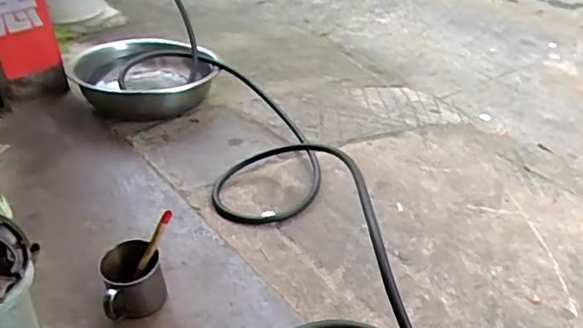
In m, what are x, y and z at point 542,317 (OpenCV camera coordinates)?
(0.400, 0.245, 0.908)

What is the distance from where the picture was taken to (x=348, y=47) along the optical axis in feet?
6.56

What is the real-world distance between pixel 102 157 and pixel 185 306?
0.47 m

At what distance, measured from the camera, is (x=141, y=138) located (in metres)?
1.29

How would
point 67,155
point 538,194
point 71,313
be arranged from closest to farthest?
point 71,313 < point 67,155 < point 538,194

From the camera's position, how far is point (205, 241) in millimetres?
995

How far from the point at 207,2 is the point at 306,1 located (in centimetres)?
43.5

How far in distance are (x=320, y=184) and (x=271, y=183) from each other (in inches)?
3.96

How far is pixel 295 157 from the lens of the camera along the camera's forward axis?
126.1 centimetres

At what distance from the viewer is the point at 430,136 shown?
1.46 m

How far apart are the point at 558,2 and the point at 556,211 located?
160.6 centimetres

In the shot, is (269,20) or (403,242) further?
(269,20)

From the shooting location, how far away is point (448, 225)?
1.12m

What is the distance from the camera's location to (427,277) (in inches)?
37.99

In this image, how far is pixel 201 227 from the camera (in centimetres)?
102.8

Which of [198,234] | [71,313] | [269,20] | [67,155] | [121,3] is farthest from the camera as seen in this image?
[121,3]

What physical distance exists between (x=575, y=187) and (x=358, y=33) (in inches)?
46.03

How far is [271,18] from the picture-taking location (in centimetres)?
216.0

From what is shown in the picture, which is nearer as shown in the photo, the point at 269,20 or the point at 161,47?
the point at 161,47

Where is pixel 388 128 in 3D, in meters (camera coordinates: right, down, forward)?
(0.244, -0.090, 1.436)

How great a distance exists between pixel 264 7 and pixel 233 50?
2.334 feet

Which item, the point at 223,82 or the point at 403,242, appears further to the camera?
the point at 223,82

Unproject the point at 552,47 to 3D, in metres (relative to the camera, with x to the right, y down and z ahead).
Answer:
(0.986, -0.441, 2.149)
